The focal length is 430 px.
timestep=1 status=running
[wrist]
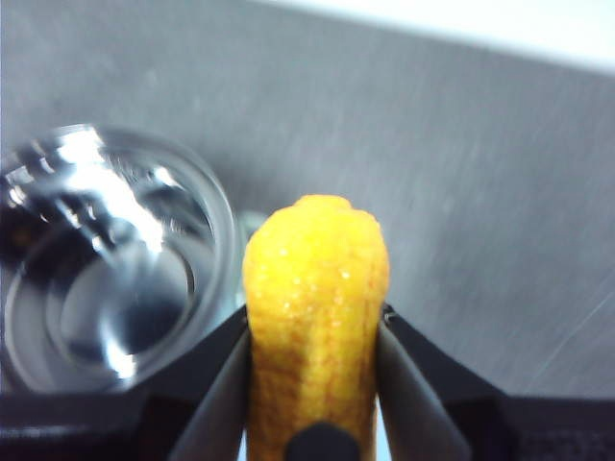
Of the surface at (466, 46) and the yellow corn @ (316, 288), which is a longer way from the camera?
the surface at (466, 46)
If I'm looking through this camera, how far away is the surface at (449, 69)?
22.8 inches
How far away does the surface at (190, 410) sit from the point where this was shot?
3.0 inches
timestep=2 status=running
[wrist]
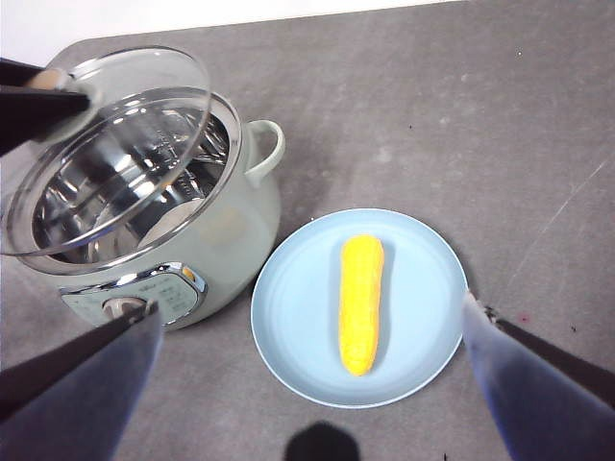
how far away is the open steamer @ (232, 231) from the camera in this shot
15.4 inches
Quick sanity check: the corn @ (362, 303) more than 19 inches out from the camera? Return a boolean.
false
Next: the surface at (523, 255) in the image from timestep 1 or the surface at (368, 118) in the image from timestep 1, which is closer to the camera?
the surface at (523, 255) in the image from timestep 1
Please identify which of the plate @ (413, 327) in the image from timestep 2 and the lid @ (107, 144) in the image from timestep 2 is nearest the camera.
the plate
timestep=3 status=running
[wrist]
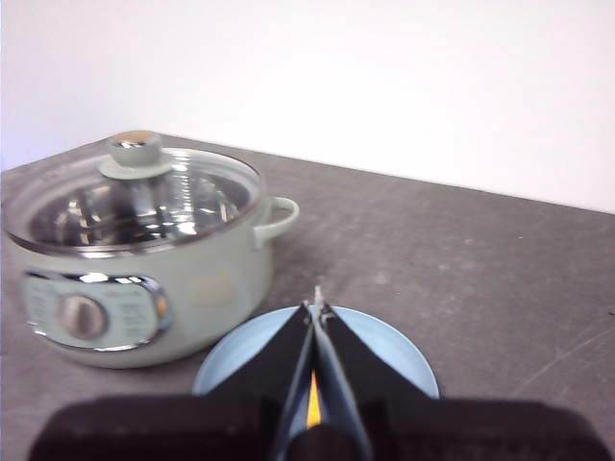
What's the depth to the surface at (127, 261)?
13.3 inches
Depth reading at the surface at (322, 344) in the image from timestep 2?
15.7 inches
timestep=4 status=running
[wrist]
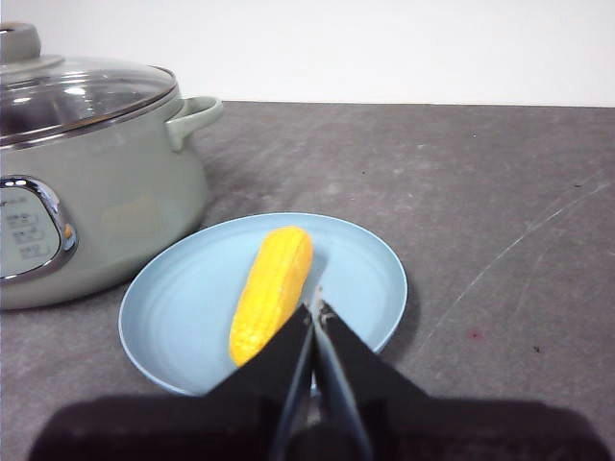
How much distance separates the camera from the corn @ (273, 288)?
11.3 inches
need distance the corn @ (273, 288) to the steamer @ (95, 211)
5.4 inches
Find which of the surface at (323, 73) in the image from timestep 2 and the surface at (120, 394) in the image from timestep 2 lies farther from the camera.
the surface at (323, 73) in the image from timestep 2
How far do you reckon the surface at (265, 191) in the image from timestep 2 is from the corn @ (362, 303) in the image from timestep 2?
5.8 inches
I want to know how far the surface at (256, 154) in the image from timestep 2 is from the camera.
16.1 inches
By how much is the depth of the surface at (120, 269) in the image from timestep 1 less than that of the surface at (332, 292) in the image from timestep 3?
4.2 inches
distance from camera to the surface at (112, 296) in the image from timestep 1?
15.9 inches
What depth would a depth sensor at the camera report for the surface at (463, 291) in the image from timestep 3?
20.5 inches
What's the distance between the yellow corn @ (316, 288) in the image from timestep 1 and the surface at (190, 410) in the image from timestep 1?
1.5 inches
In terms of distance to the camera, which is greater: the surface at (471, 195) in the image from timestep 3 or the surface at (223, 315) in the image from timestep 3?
the surface at (471, 195) in the image from timestep 3
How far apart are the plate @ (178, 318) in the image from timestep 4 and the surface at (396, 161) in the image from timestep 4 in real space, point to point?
13.5 inches
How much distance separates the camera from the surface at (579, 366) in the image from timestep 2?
3.7 inches
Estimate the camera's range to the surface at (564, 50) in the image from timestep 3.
25.0 inches
